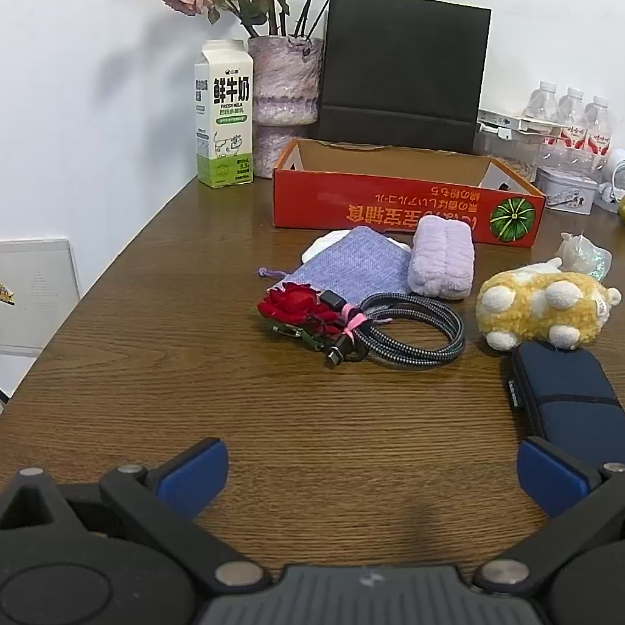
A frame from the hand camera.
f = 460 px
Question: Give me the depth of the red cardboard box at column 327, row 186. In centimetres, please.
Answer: 49.0 centimetres

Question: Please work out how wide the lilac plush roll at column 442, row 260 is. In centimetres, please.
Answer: 5.4 centimetres

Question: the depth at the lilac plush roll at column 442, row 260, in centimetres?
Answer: 38.1 centimetres

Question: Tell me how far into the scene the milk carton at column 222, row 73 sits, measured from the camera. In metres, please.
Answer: 0.559 metres

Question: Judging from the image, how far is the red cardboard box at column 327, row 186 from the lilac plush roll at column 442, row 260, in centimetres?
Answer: 18.5 centimetres

